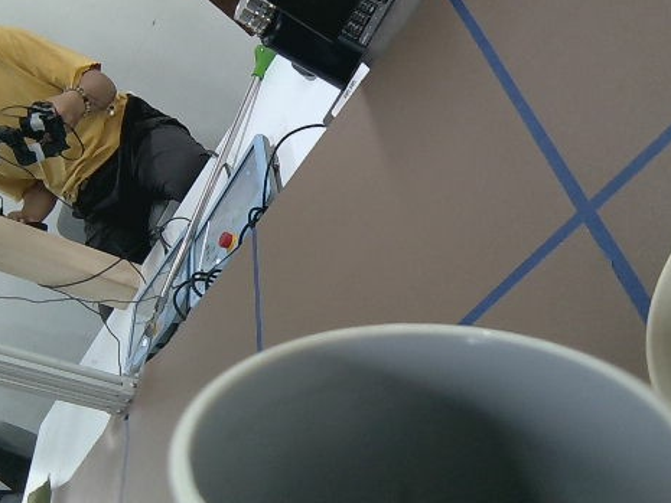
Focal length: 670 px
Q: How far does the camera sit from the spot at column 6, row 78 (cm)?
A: 195.5 centimeters or so.
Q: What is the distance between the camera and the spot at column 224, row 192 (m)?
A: I'd estimate 1.335 meters.
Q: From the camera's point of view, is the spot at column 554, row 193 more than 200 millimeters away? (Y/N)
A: Y
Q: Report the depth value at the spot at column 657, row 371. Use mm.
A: Around 187 millimeters.
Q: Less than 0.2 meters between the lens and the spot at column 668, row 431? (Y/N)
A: Y
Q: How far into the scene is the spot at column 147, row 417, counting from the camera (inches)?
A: I'd say 39.5 inches.
